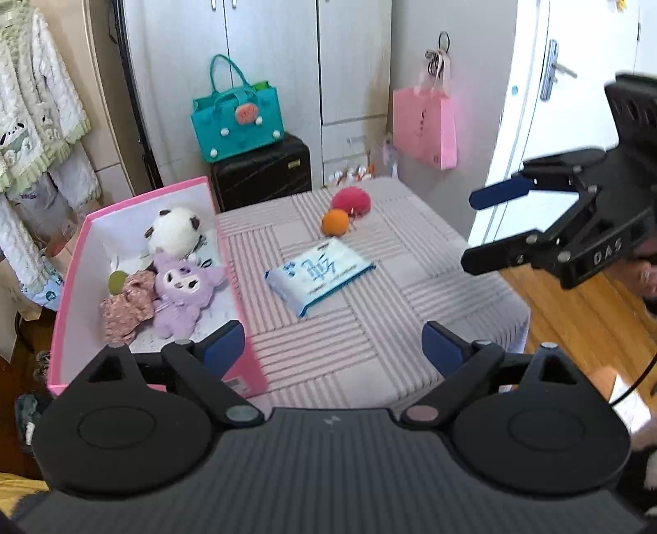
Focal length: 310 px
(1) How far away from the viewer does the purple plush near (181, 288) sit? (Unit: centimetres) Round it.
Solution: 34
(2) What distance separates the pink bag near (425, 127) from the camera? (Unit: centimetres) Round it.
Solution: 103
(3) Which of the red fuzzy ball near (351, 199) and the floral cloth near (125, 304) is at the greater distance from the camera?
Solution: red fuzzy ball
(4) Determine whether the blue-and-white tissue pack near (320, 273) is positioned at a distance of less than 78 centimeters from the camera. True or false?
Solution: True
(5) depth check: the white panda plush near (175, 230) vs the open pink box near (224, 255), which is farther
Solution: white panda plush
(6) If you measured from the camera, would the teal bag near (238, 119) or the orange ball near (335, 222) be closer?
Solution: orange ball
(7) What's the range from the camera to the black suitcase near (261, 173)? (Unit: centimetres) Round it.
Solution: 102
